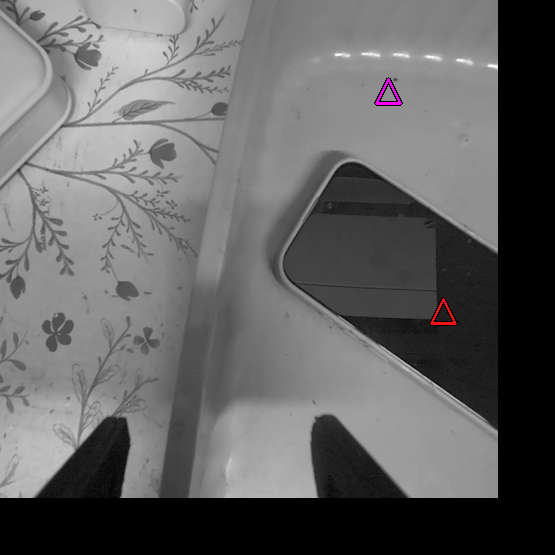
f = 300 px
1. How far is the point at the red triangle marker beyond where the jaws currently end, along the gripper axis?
1.9 inches
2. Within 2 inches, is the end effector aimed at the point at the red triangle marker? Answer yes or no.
no
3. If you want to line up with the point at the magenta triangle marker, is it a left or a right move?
right
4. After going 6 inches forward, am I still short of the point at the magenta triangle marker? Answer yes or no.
no
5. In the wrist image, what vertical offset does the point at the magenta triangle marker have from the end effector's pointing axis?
3.7 inches up
